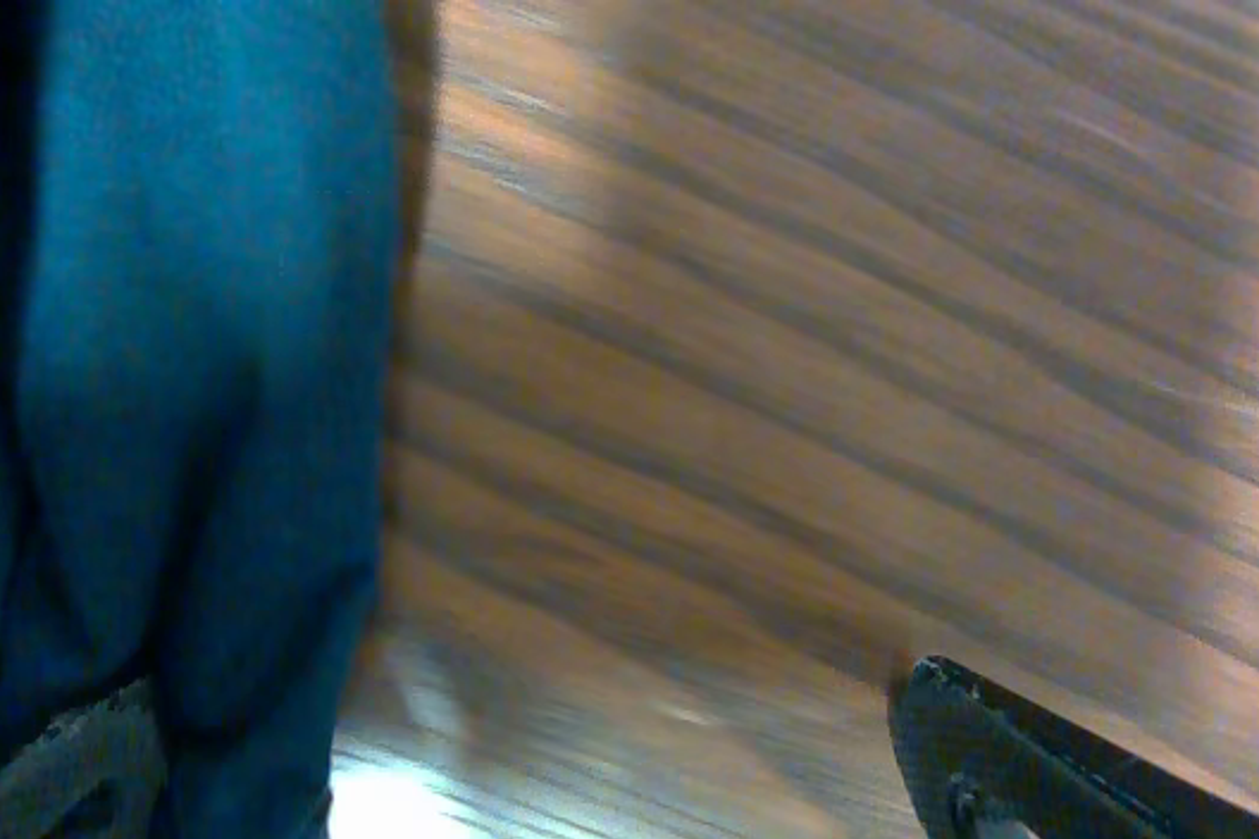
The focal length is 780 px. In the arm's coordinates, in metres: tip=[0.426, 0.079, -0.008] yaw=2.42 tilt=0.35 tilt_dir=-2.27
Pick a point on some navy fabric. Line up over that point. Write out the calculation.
Navy fabric: pixel (79, 177)
Where the gripper would land: (525, 683)
Error right in the image ~ -0.052 m
Error up in the image ~ 0.062 m
Image right, in the arm's axes = (cos(yaw), sin(yaw)) = (cos(2.42), sin(2.42)) = (-0.751, 0.661)
Image up, in the arm's axes = (-sin(yaw), cos(yaw)) = (-0.661, -0.751)
Move = error right * image right + error up * image up = -0.052 * (-0.751, 0.661) + 0.062 * (-0.661, -0.751) = (-0.002, -0.081) m
New position = tip + move = (0.426, 0.079) + (-0.002, -0.081) = (0.424, -0.002) m
Distance to move = sqrt((-0.002)**2 + (-0.081)**2) = 0.081 m
Lined up already (within 0.02 m)? 0.081 >= 0.02, so no
